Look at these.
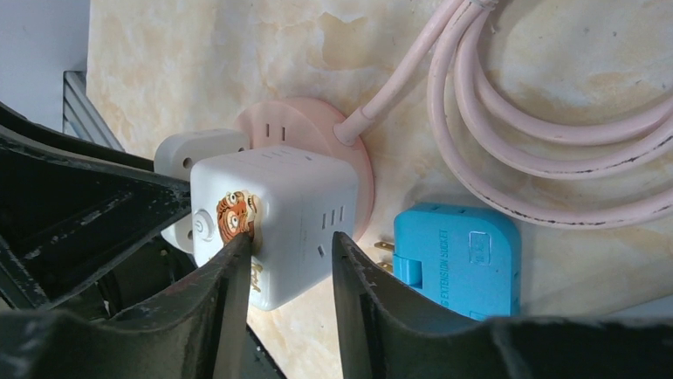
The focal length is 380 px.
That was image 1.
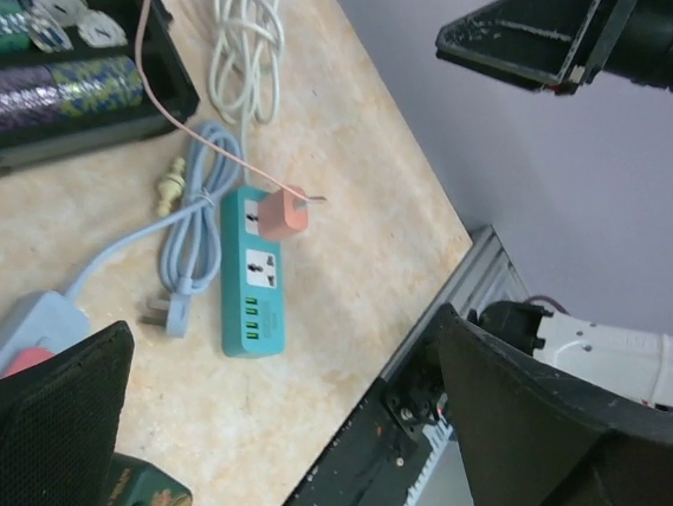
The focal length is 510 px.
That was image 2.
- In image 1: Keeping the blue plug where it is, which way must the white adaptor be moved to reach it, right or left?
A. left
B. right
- B
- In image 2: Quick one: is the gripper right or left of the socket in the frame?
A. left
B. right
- B
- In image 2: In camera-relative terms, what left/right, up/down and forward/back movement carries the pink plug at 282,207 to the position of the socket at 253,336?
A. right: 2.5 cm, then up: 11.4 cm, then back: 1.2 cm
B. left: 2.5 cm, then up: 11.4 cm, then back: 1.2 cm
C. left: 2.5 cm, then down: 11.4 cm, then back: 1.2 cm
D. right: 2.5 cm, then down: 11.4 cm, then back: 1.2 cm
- C
